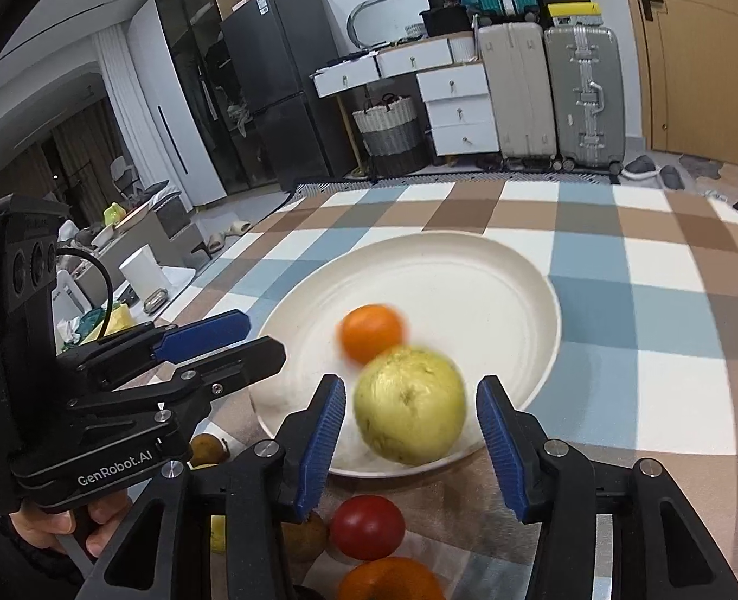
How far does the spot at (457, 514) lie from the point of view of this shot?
roughly 0.130 m

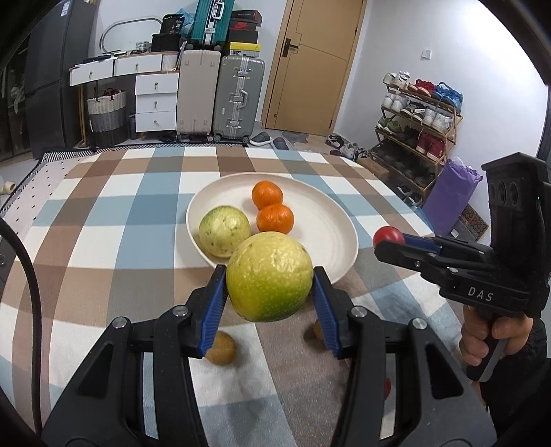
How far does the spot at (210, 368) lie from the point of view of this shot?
roughly 0.142 m

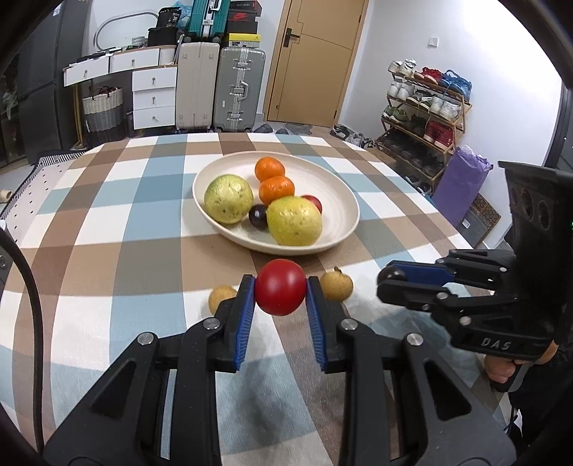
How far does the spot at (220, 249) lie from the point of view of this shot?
roughly 0.236 m

